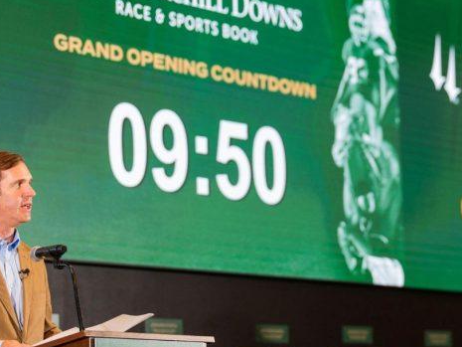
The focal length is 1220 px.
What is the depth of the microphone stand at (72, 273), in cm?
327.9
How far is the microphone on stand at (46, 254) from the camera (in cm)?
332.8
